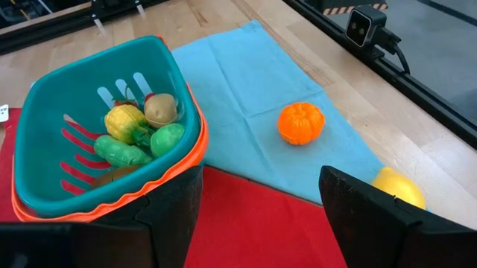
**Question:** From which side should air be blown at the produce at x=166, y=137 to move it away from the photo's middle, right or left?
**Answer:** Right

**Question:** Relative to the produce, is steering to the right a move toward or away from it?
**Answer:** Away from

